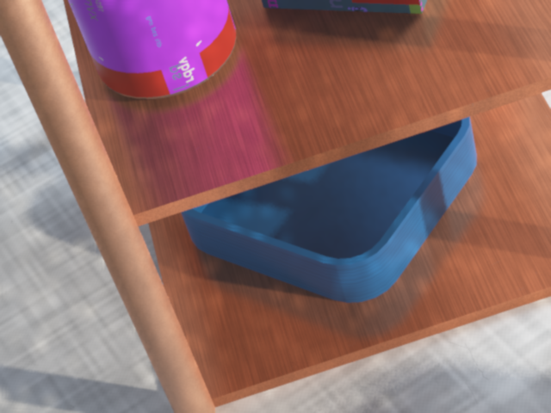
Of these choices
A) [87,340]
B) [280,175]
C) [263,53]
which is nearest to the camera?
[280,175]

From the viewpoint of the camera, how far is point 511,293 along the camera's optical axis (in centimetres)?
79.9

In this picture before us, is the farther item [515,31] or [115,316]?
[115,316]

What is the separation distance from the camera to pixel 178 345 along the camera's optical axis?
2.457ft

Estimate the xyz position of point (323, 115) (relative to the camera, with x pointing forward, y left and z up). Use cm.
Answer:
(71.1, -2.3, 4.3)

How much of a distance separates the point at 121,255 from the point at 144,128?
73 mm

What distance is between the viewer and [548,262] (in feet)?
2.65

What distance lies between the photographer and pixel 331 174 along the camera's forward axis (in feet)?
2.91

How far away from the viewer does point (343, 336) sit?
0.81 m

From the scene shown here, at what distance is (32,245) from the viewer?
0.92m

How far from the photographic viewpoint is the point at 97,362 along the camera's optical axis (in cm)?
84.1

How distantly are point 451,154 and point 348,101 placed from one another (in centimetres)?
14.0

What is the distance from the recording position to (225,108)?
2.396 feet

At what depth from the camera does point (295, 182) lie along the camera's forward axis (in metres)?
0.89

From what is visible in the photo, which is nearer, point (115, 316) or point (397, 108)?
point (397, 108)

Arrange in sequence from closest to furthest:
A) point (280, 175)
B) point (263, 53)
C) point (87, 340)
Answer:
point (280, 175), point (263, 53), point (87, 340)

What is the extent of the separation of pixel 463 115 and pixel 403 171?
0.18 meters

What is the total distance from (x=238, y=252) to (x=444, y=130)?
0.482 ft

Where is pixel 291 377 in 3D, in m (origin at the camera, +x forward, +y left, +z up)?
(0.798, -0.009, -0.092)

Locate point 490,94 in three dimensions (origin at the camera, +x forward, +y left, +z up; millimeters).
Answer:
(696, -100, 52)

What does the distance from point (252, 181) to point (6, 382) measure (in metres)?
0.23

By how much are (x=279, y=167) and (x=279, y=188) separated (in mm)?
196

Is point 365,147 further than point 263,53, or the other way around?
point 263,53
